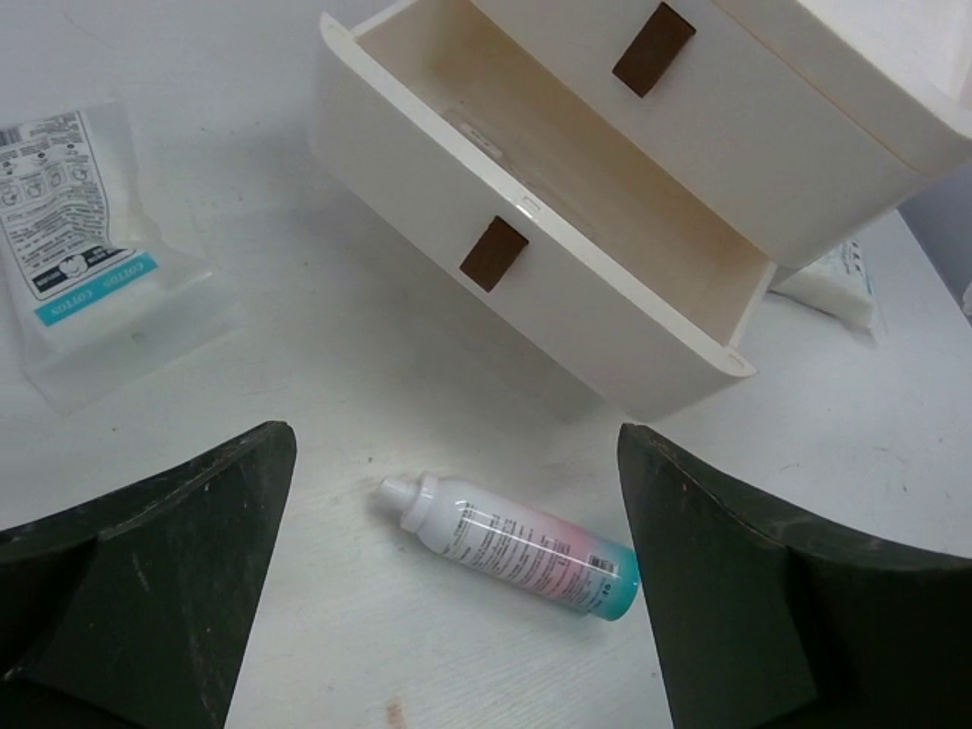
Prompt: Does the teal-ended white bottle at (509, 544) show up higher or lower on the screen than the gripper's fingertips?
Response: lower

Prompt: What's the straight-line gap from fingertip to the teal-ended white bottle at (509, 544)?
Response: 7.6 in

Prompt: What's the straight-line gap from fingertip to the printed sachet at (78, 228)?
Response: 10.6 in

